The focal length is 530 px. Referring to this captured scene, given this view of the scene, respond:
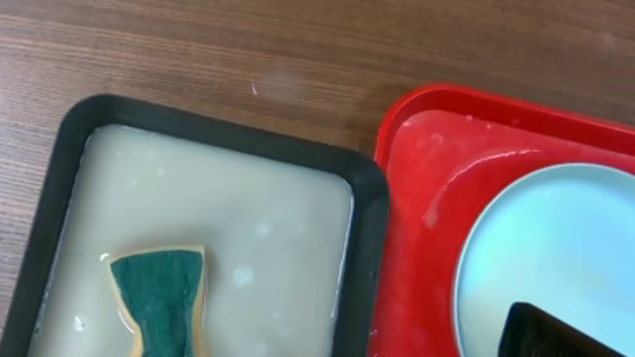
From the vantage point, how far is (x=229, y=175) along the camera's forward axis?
323 mm

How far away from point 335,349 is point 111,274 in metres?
0.138

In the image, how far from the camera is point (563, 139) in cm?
38.6

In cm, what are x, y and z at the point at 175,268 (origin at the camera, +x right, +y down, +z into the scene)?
(-8.0, 5.0, 29.3)

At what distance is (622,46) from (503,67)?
0.322 ft

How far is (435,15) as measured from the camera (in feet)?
1.251

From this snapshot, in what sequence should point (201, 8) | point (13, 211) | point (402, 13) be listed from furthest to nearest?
point (402, 13) > point (201, 8) > point (13, 211)

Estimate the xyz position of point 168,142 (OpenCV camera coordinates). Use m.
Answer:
(-0.091, -0.022, 0.316)

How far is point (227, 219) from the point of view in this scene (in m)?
0.319

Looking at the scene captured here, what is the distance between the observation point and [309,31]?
0.355 metres

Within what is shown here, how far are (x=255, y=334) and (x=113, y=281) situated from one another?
3.49 inches

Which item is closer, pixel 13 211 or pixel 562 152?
pixel 13 211

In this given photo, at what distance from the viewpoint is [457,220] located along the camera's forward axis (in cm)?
35.9

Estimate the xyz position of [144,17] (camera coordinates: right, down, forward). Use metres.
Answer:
(-0.113, -0.105, 0.328)

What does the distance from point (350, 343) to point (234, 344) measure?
0.066 m

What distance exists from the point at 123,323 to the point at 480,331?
21.8 cm

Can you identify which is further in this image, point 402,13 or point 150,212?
point 402,13

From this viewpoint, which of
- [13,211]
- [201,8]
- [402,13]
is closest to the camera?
[13,211]

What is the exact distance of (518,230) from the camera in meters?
0.366

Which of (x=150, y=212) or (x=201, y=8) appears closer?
(x=150, y=212)

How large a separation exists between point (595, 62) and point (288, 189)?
0.247 meters

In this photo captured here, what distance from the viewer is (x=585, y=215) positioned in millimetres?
378

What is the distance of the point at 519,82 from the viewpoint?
0.390 m
